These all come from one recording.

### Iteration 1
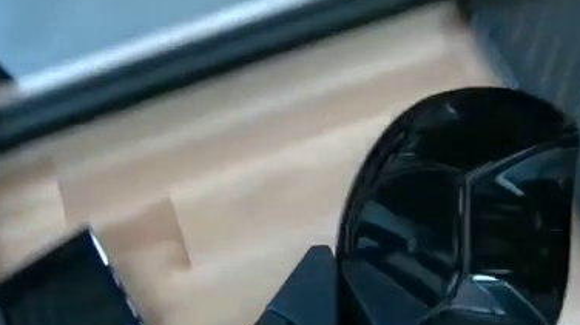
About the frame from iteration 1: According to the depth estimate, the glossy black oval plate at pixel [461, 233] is 12.0 cm from the camera.

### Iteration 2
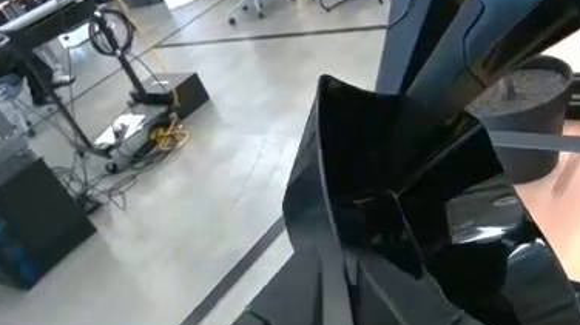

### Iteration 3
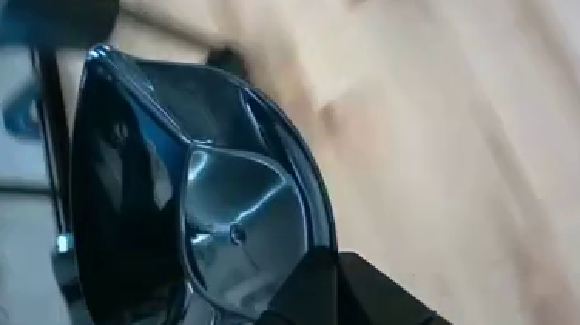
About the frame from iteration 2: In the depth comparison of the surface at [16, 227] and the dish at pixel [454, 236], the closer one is the dish at pixel [454, 236].
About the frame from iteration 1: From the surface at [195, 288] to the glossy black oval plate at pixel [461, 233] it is 15.8 cm.
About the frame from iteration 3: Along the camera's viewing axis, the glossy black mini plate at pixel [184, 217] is 13.8 cm out.
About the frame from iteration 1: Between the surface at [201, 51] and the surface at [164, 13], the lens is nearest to the surface at [201, 51].
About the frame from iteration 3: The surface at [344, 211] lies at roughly 28.9 cm from the camera.
